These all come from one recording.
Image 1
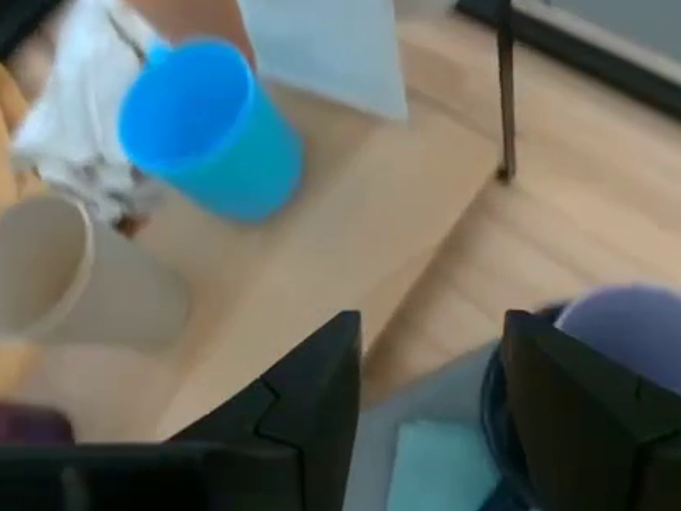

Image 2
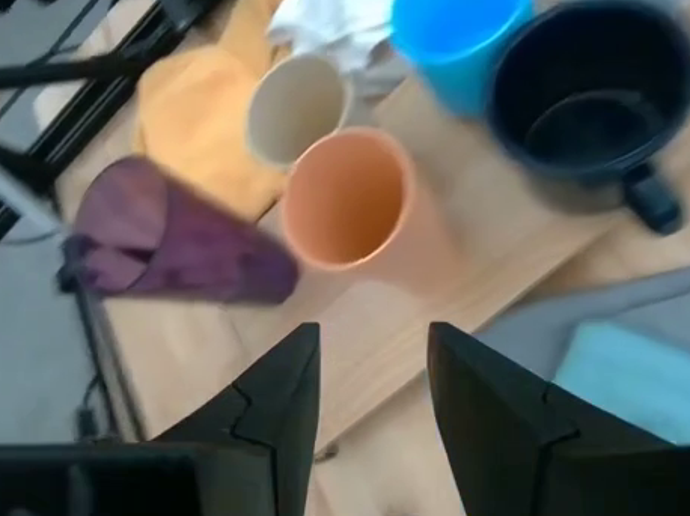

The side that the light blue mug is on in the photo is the right.
